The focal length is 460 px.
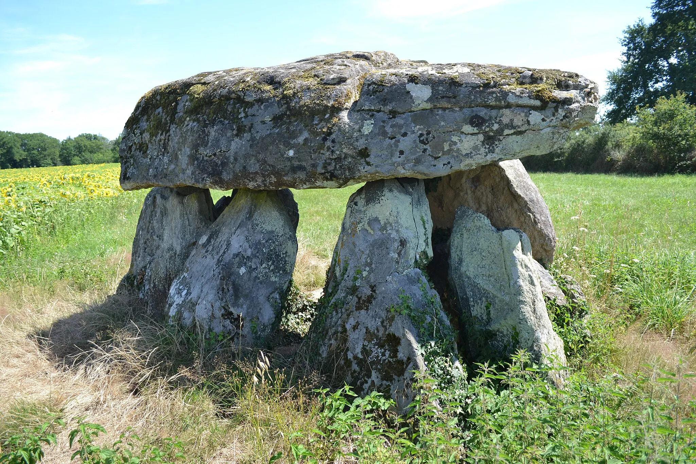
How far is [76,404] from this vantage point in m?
3.79

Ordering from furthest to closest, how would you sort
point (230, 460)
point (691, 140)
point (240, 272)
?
point (691, 140) → point (240, 272) → point (230, 460)

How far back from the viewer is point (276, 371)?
12.5 feet

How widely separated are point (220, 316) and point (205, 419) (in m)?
1.26

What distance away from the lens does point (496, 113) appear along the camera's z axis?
3.96 metres

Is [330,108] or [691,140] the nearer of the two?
[330,108]

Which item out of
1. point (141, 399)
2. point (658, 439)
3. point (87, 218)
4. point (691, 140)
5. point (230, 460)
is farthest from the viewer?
point (691, 140)

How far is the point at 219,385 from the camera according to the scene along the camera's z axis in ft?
13.1

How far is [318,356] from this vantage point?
4.17 metres

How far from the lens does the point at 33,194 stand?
35.6 ft

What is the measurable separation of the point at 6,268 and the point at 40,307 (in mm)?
2042

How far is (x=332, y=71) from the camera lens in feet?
14.3

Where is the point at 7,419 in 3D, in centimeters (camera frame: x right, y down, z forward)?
(-261, 143, 355)

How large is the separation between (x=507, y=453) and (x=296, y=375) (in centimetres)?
193

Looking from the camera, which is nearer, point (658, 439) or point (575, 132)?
point (658, 439)

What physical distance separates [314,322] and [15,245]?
6745 mm

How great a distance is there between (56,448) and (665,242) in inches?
348

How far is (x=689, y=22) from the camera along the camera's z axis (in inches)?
1252

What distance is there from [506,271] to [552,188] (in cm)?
1541

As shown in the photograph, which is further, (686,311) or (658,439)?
(686,311)

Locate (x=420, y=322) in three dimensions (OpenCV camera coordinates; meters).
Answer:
(0.62, 0.77, 3.91)

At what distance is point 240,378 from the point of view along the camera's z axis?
3.90 metres

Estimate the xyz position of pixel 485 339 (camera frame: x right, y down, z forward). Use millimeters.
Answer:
(1288, 1006, 4355)
